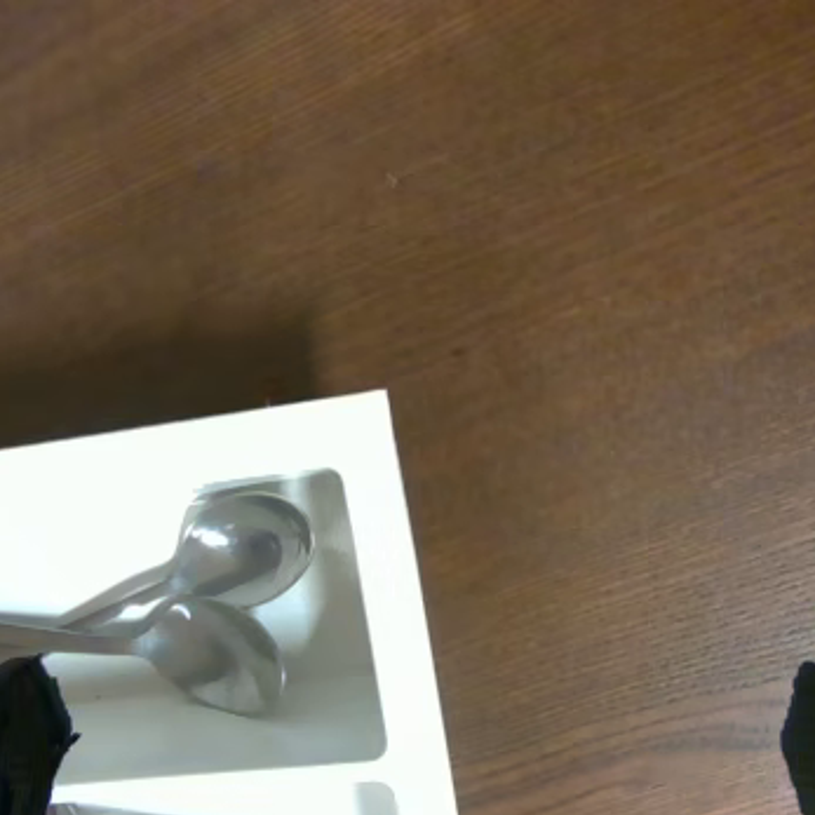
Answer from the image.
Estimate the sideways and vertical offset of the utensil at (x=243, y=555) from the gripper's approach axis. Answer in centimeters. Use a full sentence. The sideways and vertical offset from the gripper's axis to the utensil at (x=243, y=555) is 6.3 cm to the left and 8.6 cm down.
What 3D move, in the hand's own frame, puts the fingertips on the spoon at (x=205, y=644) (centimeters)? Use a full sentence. In the gripper frame, the offset from the fingertips to the spoon at (x=205, y=644) is 7.7 cm to the left, 11.8 cm down and 14.5 cm forward.
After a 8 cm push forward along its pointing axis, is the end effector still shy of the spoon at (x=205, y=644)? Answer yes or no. Yes
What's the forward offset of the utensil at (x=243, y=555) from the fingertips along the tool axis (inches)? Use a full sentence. The approach-axis offset between the TCP and the utensil at (x=243, y=555) is 6.1 in.
